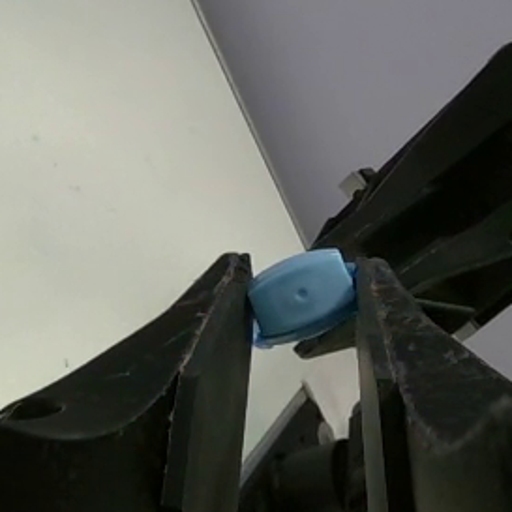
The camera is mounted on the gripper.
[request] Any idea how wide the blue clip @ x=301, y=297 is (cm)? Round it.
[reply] Close to 2 centimeters.
